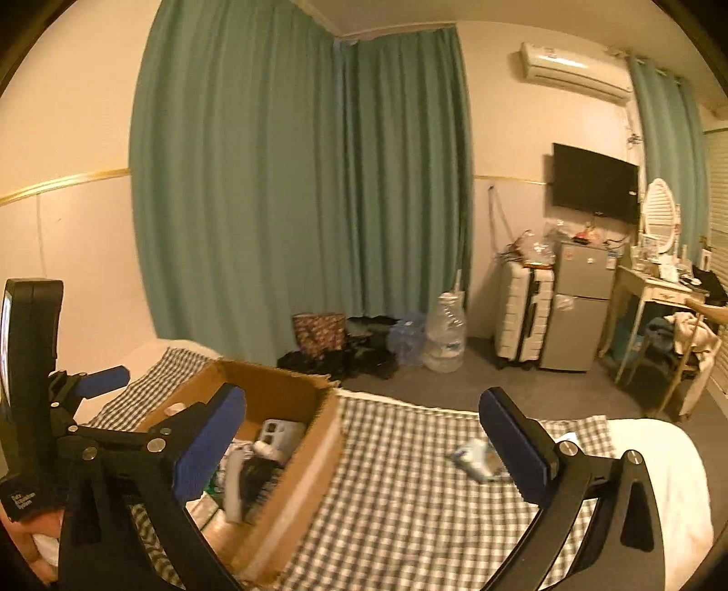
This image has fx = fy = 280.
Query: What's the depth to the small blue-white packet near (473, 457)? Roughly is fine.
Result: It's 0.34 metres away.
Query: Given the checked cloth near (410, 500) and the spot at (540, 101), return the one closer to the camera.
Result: Looks like the checked cloth near (410, 500).
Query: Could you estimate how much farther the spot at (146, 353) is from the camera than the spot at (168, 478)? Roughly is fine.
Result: The spot at (146, 353) sits 0.56 metres further back.
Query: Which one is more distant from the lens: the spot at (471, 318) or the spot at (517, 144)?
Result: I think the spot at (471, 318).
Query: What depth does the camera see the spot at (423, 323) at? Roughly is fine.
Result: Maybe 1.61 metres.
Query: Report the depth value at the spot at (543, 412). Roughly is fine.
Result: Somewhere near 1.10 metres.
